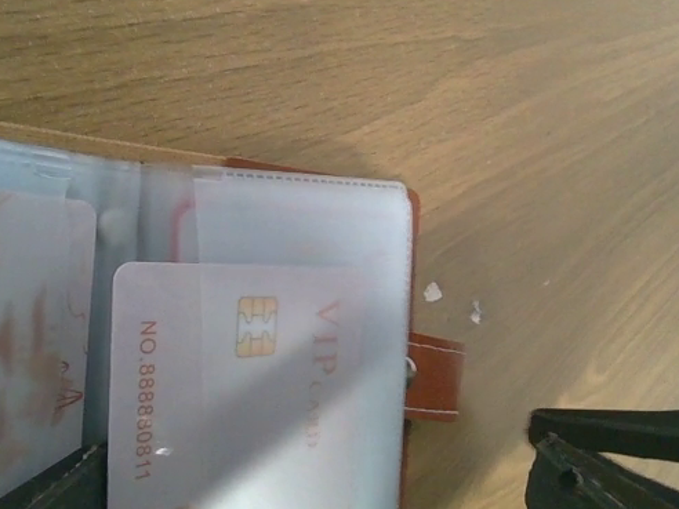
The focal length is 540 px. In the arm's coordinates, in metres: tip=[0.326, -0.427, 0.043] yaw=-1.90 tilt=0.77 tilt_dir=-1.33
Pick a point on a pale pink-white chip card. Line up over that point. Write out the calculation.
Pale pink-white chip card: pixel (251, 388)
Where the gripper would land: (274, 454)
Offset right in the image: about -0.006 m
Offset up in the image: about 0.014 m
Image right, in the arm's axes = (cos(yaw), sin(yaw)) = (cos(-1.90), sin(-1.90)) = (-0.323, -0.946)
Image up, in the arm's axes = (-sin(yaw), cos(yaw)) = (0.946, -0.323)
Move = offset right * image right + offset up * image up = -0.006 * (-0.323, -0.946) + 0.014 * (0.946, -0.323) = (0.015, 0.001) m
Goal = tip + move = (0.326, -0.427) + (0.015, 0.001) = (0.341, -0.426) m
Distance to move = sqrt(0.015^2 + 0.001^2) = 0.015 m
Lined up already (within 0.02 m)? 0.015 < 0.02, so yes
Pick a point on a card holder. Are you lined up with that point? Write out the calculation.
Card holder: pixel (436, 378)
Where the gripper would land: (274, 454)
Offset right in the image: about 0.052 m
Offset up in the image: about 0.006 m
Image right, in the arm's axes = (cos(yaw), sin(yaw)) = (cos(-1.90), sin(-1.90)) = (-0.323, -0.946)
Image up, in the arm's axes = (-sin(yaw), cos(yaw)) = (0.946, -0.323)
Move = offset right * image right + offset up * image up = 0.052 * (-0.323, -0.946) + 0.006 * (0.946, -0.323) = (-0.011, -0.051) m
Goal = tip + move = (0.326, -0.427) + (-0.011, -0.051) = (0.315, -0.478) m
Distance to move = sqrt((-0.011)^2 + (-0.051)^2) = 0.052 m
Lined up (within 0.02 m)? 0.052 >= 0.02, so no
